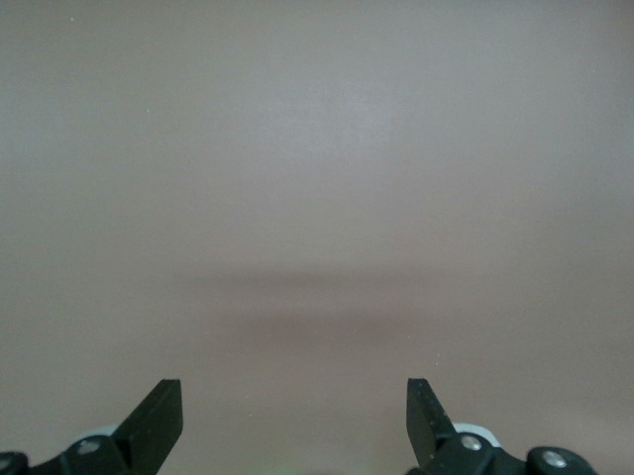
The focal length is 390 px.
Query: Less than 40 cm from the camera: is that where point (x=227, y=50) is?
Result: nope
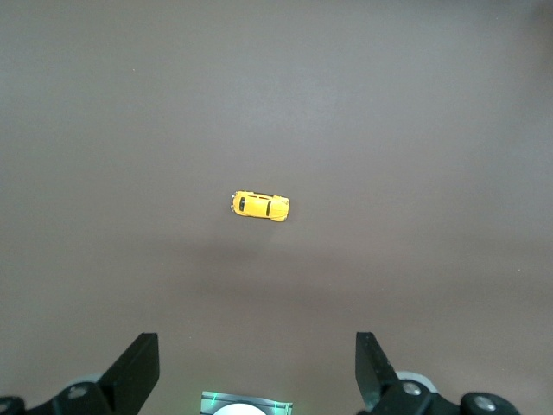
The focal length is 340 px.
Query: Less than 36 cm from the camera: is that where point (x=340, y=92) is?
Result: nope
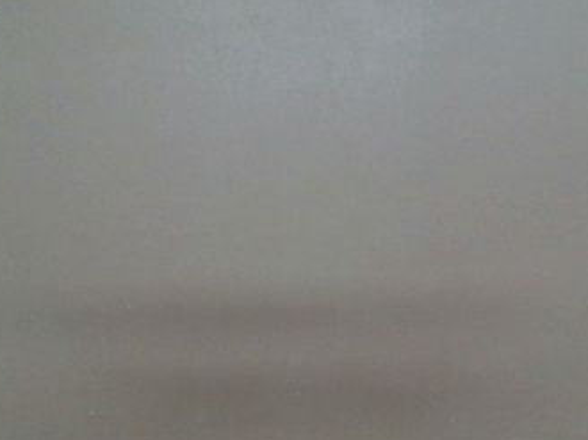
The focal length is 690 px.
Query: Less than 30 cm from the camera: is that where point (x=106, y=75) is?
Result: nope
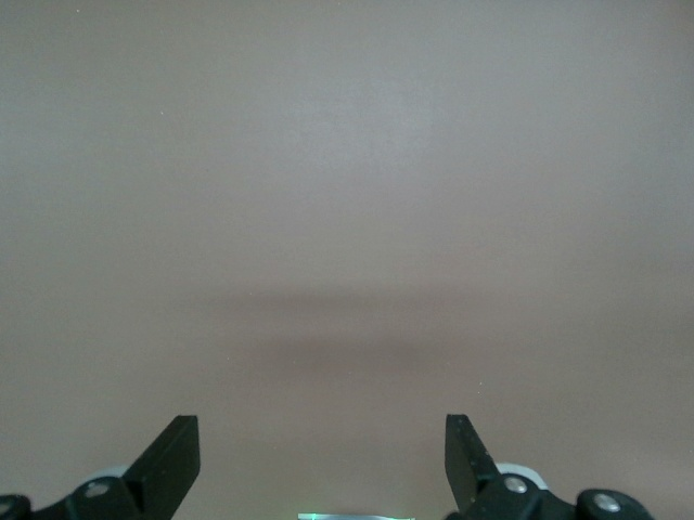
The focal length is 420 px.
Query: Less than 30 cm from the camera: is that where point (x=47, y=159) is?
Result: nope
